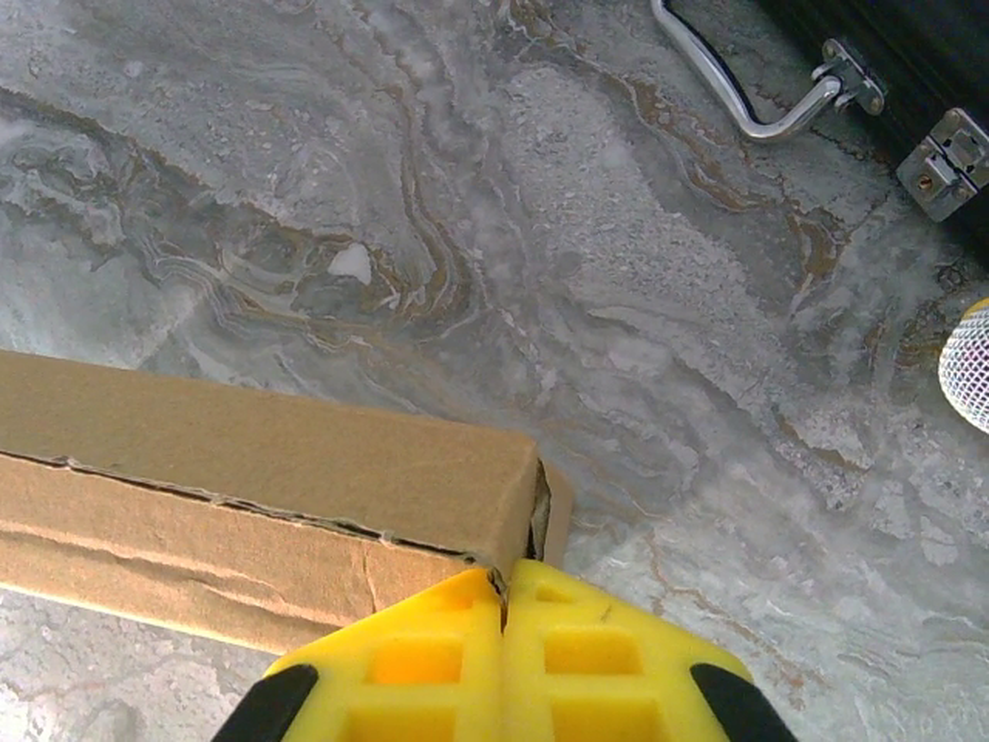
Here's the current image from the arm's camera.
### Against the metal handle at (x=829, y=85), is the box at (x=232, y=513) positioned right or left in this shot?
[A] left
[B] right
A

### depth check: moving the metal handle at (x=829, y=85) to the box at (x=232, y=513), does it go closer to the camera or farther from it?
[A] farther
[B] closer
B

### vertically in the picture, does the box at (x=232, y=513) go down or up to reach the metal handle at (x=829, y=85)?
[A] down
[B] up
B

